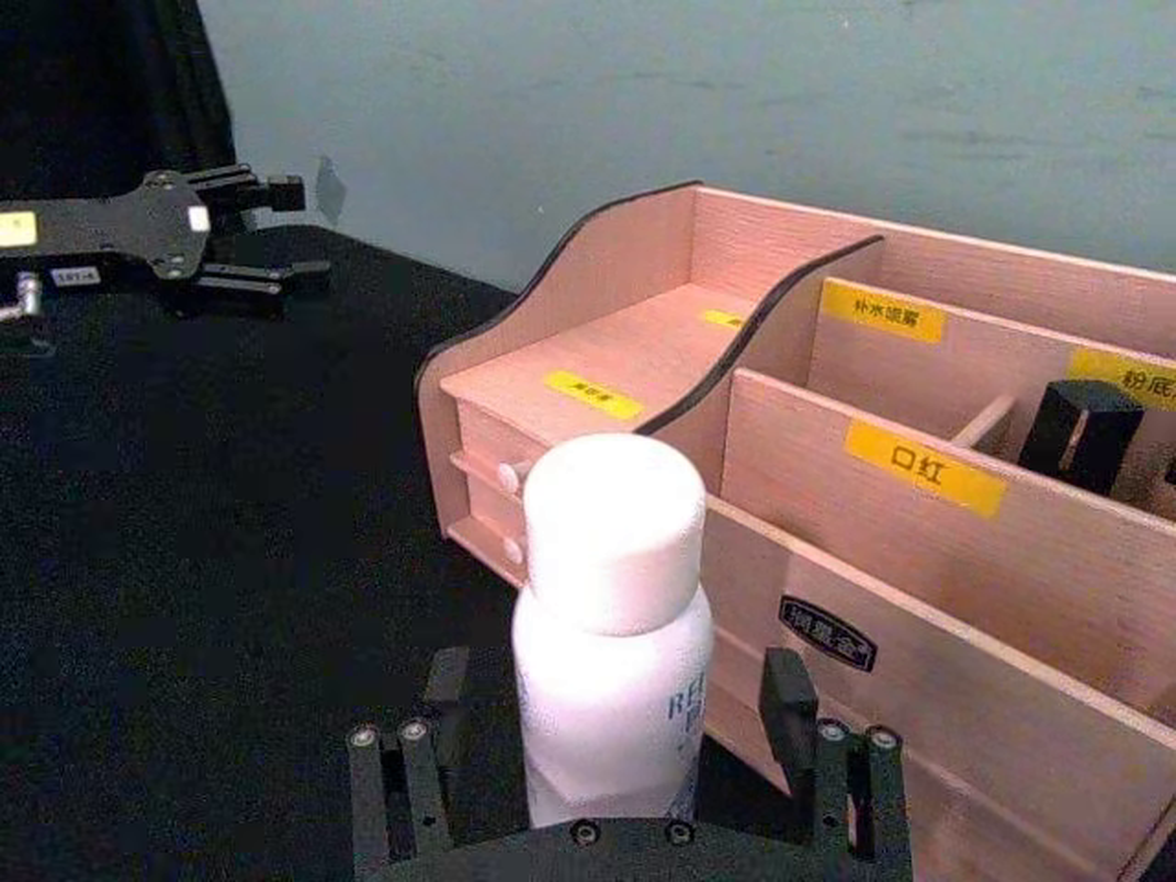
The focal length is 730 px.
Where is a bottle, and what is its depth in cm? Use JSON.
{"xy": [614, 629], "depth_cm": 13.6}
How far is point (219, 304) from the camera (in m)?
0.338
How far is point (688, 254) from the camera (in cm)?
40.1
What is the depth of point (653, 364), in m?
0.323
